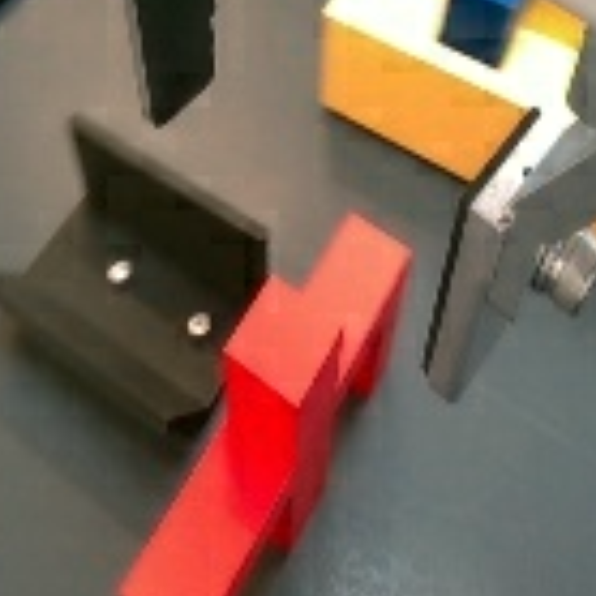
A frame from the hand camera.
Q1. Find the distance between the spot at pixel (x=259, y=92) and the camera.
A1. 430 mm

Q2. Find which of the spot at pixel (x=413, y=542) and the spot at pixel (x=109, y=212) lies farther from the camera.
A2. the spot at pixel (x=109, y=212)

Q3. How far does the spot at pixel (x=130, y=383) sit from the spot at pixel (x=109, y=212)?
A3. 104 mm

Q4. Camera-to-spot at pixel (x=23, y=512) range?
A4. 298 mm

